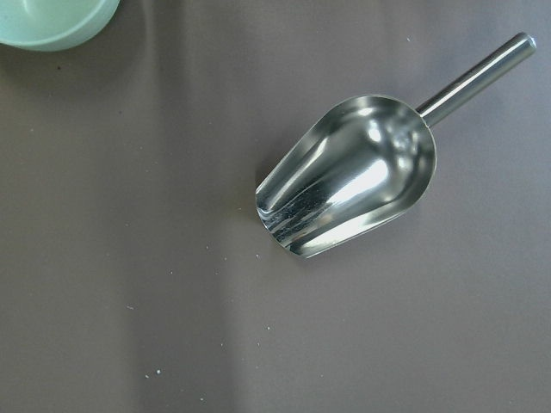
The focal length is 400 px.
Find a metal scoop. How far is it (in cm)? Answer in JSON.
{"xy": [349, 177], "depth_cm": 31.2}
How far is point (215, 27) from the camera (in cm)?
34.0
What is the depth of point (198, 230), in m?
0.342
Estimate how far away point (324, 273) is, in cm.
34.1
